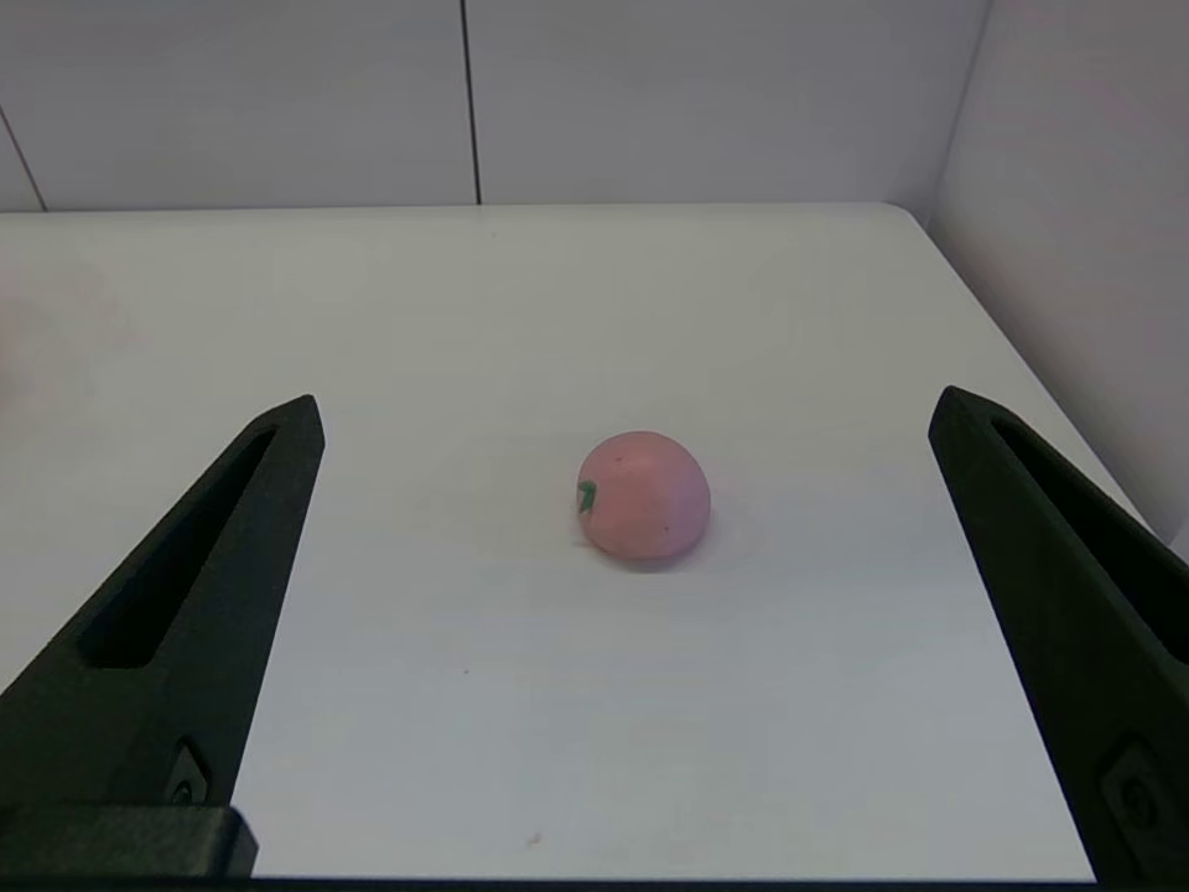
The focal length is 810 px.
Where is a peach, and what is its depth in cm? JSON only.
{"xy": [644, 496], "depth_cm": 39.0}
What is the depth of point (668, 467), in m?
0.395
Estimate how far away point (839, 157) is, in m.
0.680
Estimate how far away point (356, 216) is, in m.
0.725
